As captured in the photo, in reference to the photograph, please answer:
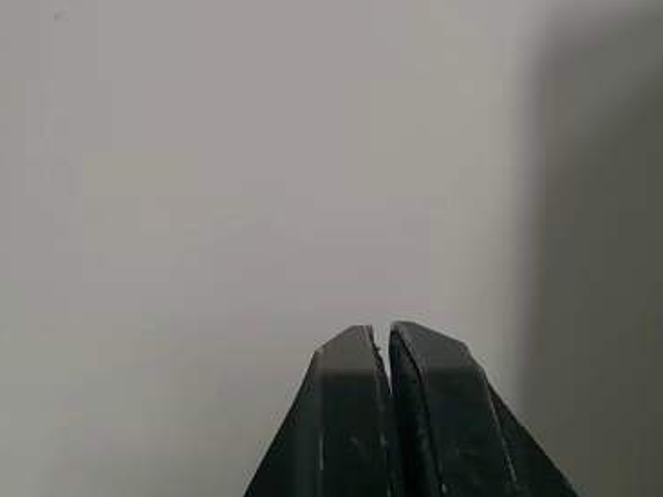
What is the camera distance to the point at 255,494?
66mm

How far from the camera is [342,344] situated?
8.7cm

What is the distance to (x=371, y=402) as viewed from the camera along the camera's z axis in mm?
74

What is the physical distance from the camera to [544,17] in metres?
0.152

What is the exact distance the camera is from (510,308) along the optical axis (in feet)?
0.451

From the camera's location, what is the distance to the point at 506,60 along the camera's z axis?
154 mm

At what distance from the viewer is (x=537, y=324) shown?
13.4cm

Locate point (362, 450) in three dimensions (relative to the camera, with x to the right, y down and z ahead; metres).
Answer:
(0.003, 0.019, 0.068)

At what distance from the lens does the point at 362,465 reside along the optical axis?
2.60 inches

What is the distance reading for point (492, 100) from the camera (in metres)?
0.153
